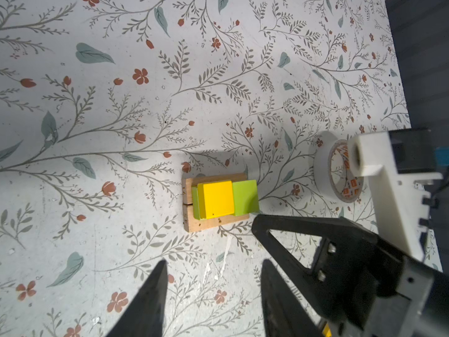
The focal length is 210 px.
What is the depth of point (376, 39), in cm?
46.7
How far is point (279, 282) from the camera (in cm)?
7.8
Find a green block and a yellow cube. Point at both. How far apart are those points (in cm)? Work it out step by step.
Green block: at (244, 196), depth ≈ 20.6 cm
Yellow cube: at (218, 200), depth ≈ 19.3 cm
Difference across the image ≈ 2.6 cm
Depth difference = 20.6 - 19.3 = 1.3 cm
Total distance = sqrt(difference across the image^2 + depth difference^2) = sqrt(2.6^2 + 1.3^2) = 2.9 cm
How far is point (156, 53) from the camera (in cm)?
22.9
